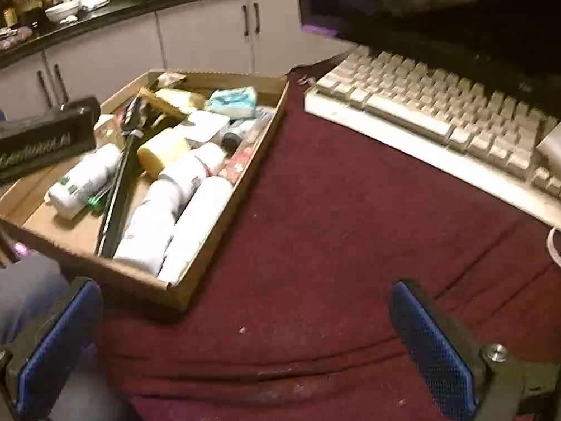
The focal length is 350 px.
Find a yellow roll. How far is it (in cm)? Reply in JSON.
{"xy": [163, 148], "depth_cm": 30.1}
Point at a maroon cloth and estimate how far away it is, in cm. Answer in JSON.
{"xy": [284, 396], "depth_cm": 17.2}
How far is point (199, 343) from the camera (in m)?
0.203
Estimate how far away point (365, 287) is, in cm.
22.6
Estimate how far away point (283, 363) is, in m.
0.189
